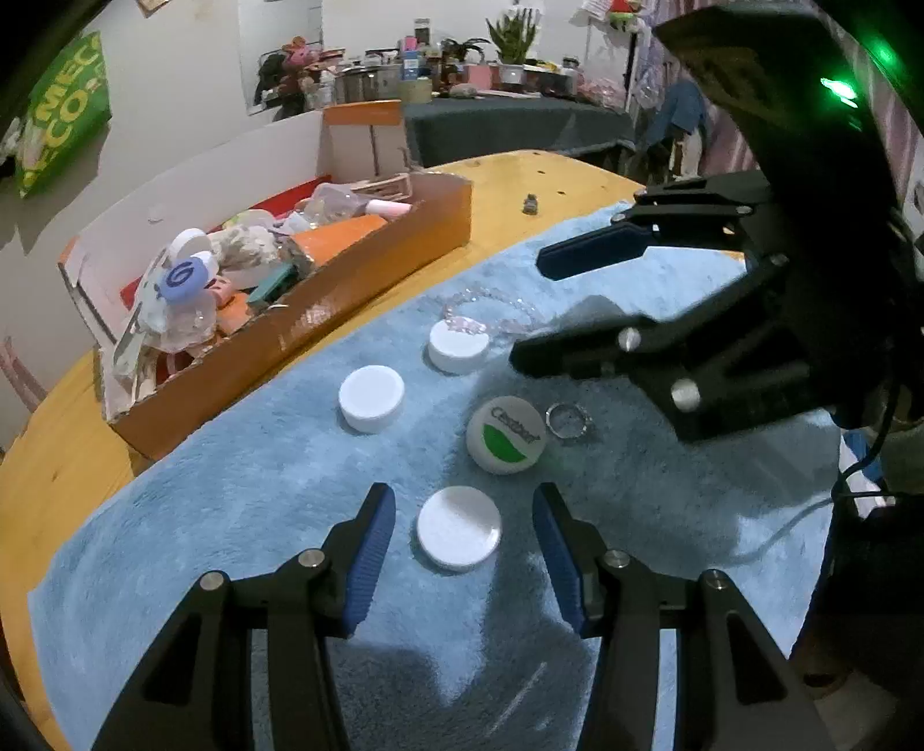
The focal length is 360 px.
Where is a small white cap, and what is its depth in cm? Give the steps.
Pixel: (373, 389)
Endpoints: (359, 430), (380, 365)
Size in the image = sqrt((380 - 359)**2 + (430 - 365)**2) = 68 px
True size ~ 3.2 cm
Distance = focal length * true size / size in the image = 360 * 3.2 / 68 = 16.9 cm
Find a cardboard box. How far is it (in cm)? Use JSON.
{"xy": [274, 165], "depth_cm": 26.0}
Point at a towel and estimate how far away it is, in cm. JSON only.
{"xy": [473, 661], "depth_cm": 10.3}
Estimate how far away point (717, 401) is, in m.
0.069
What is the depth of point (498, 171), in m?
0.399
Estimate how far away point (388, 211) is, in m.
0.206
